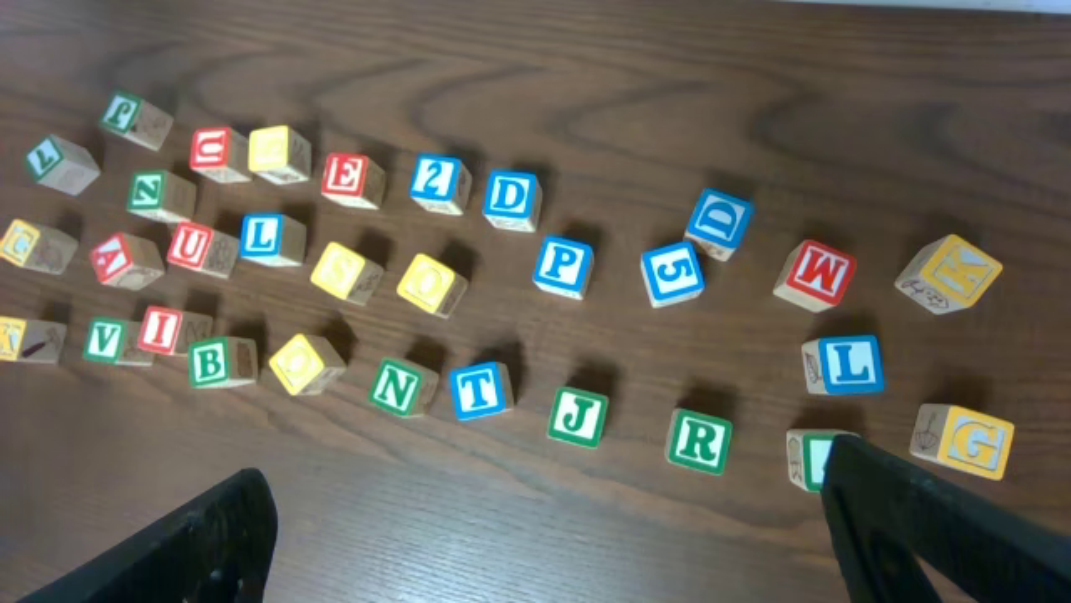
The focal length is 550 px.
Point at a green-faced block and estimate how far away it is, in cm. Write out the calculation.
Position in the image: (578, 416)
Edge pixels: (572, 442), (584, 390)
Apparent span = √((584 − 572)² + (442 − 390)²) = 53 px
True span ≈ 3.0 cm
Distance from the camera = focal length × true span ÷ apparent span = 550 × 3.0 ÷ 53 = 31.1 cm
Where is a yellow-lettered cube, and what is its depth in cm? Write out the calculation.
Position in the image: (432, 285)
Edge pixels: (420, 308), (444, 265)
Apparent span = √((444 − 420)² + (308 − 265)²) = 49 px
True span ≈ 3.1 cm
Distance from the camera = focal length × true span ÷ apparent span = 550 × 3.1 ÷ 49 = 34.8 cm
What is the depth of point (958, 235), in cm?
32.0
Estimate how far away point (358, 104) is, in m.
0.407
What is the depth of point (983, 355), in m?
0.307
